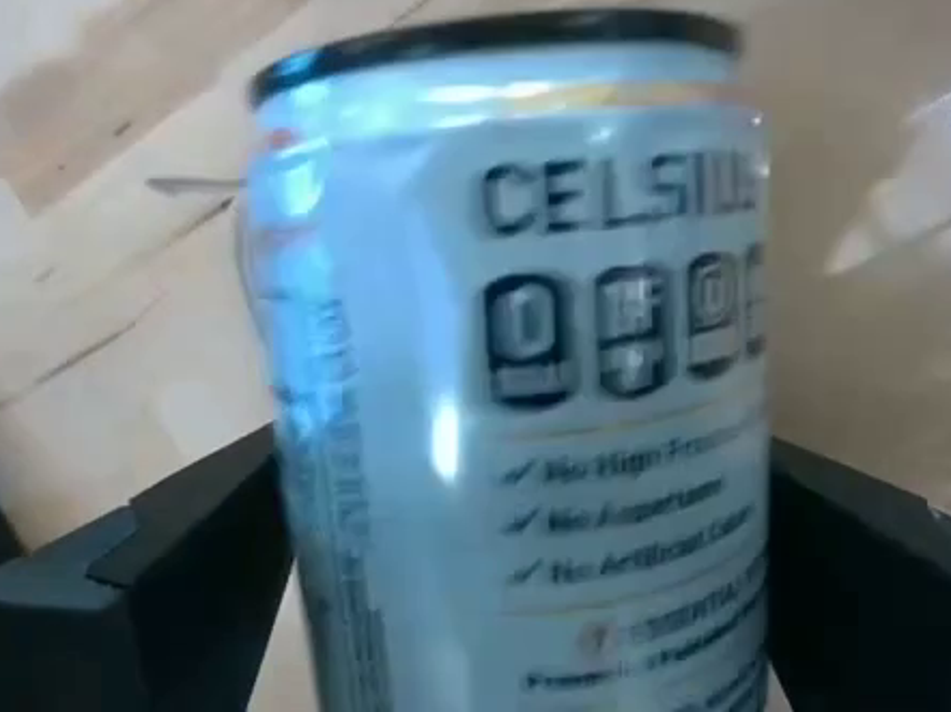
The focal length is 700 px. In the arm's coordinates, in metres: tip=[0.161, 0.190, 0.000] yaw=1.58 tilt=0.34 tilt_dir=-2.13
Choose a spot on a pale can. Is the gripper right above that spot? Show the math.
Pale can: pixel (511, 392)
Spot straight below the gripper: (514, 452)
Offset right in the picture ≈ 0.008 m
Offset up in the picture ≈ 0.022 m
Picture right, in the arm's axes = (cos(yaw), sin(yaw)) = (cos(1.58), sin(1.58)) = (-0.009, 1.000)
Picture up, in the arm's axes = (-sin(yaw), cos(yaw)) = (-1.000, -0.009)
Move = offset right * picture right + offset up * picture up = 0.008 * (-0.009, 1.000) + 0.022 * (-1.000, -0.009) = (-0.022, 0.008) m
Goal = tip + move = (0.161, 0.190) + (-0.022, 0.008) = (0.139, 0.198) m
Distance to move = sqrt((-0.022)^2 + 0.008^2) = 0.023 m
Lined up (within 0.02 m)? 0.023 >= 0.02, so no
